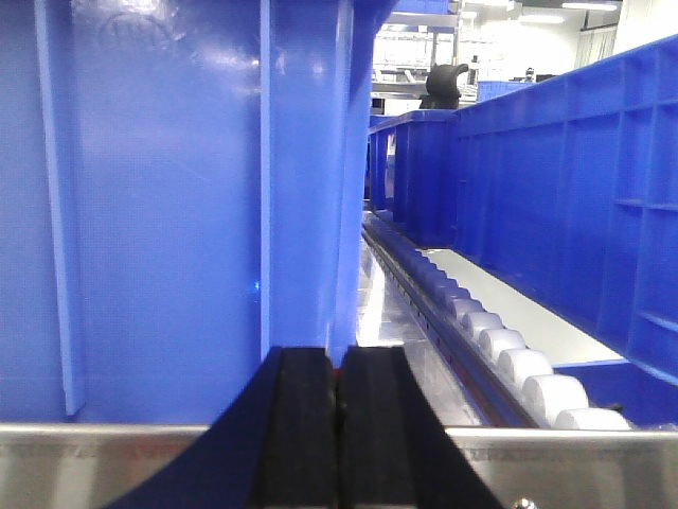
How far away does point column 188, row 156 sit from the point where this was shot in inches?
7.5

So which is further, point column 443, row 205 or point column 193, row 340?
point column 443, row 205

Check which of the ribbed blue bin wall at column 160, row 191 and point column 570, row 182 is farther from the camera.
point column 570, row 182

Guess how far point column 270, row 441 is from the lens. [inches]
3.1

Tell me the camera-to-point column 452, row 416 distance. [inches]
11.2

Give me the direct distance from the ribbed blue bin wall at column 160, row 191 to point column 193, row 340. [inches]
2.4

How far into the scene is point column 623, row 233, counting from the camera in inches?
12.0

